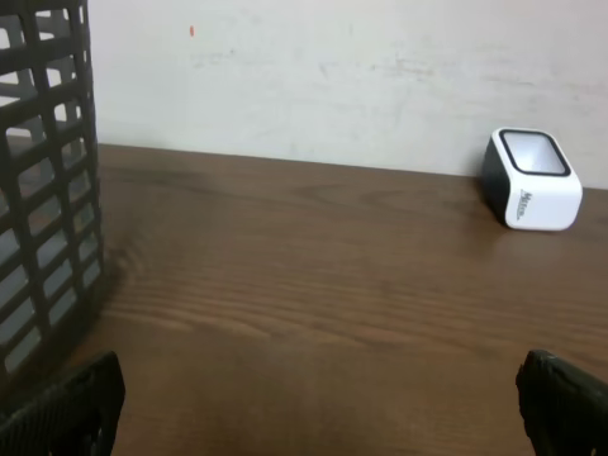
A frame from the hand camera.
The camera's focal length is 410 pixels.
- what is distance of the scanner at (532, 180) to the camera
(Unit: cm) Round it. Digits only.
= 46
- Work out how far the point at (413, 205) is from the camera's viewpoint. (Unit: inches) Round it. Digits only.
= 21
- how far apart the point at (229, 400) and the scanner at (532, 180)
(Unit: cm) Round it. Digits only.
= 40
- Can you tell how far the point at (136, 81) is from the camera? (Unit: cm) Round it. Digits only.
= 58
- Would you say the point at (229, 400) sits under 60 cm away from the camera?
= yes
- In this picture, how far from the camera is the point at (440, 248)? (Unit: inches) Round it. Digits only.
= 17
